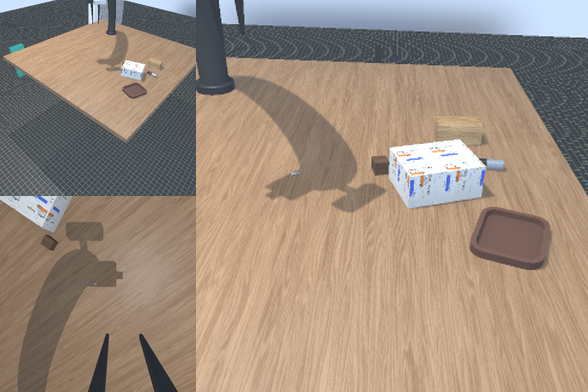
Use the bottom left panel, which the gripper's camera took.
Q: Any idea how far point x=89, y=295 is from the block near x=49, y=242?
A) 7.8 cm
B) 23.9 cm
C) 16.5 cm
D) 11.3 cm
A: C
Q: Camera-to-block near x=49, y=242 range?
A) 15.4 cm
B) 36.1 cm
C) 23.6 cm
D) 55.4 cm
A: B
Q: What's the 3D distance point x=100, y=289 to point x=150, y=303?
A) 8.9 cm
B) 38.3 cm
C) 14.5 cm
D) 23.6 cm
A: C
